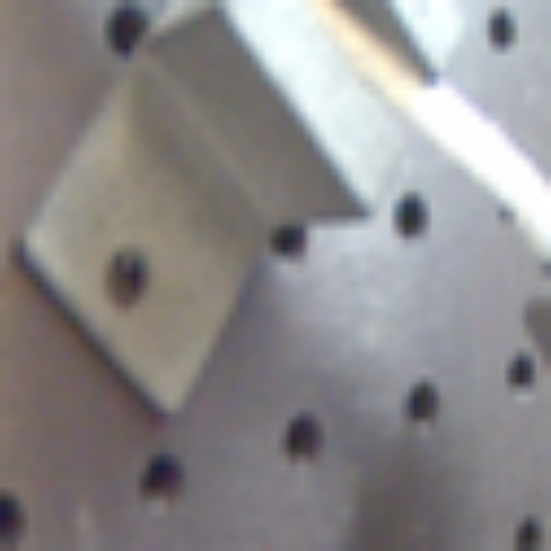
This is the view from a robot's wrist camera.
depth of the spot at (546, 126)
Tell me briefly. About 17.5 cm from the camera.
In this image, is the spot at (170, 537) over 25 cm away from the camera? (yes/no) No.
The spot at (249, 266) is less than 8 cm from camera, true? (yes/no) No.
Compute the depth of the spot at (161, 258) in camera coordinates. Tell me briefly. Close to 13.2 cm.
Please give distance of the spot at (161, 258) from the spot at (170, 537). Tell me briefly. Roughly 3.2 cm in a straight line.
